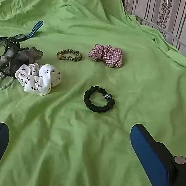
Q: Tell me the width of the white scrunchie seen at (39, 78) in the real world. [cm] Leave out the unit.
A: 6.4
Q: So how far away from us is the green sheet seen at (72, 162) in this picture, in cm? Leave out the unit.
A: 18.5
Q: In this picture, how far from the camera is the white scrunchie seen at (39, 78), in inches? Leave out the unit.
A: 11.3
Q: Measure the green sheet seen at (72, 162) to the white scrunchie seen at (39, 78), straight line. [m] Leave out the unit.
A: 0.157
